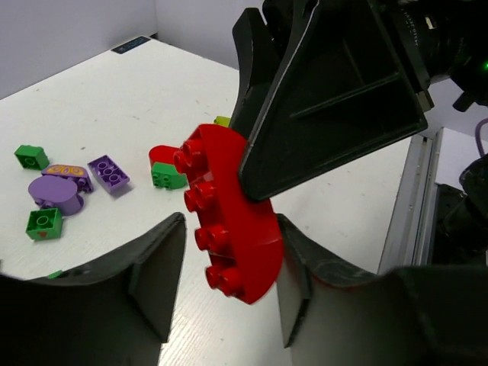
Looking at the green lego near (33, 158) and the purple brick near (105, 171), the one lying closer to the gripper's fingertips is the purple brick.
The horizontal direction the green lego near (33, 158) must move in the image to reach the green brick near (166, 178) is right.
